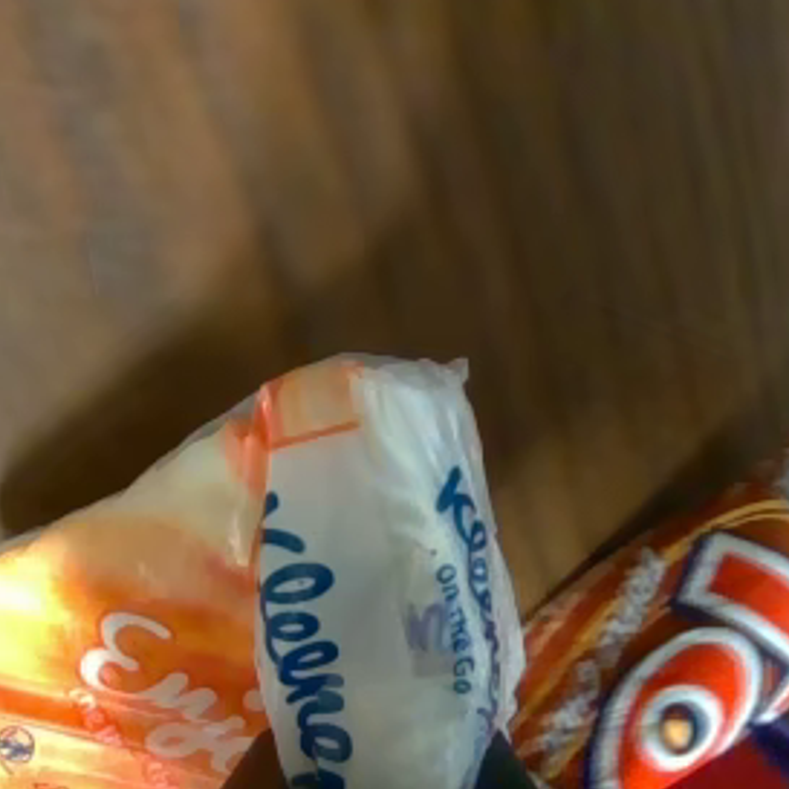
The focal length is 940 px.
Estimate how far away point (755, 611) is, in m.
0.142
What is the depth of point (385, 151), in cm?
12.7
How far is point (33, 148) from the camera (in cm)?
11.3
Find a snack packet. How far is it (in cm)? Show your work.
Location: (741, 608)
Endpoints: (649, 533), (764, 720)
Apparent size = √((764 − 649)² + (720 − 533)²) = 220 px
Real size ≈ 3.3 cm
Distance from the camera = focal length × real size ÷ apparent size = 940 × 3.3 ÷ 220 = 14.1 cm
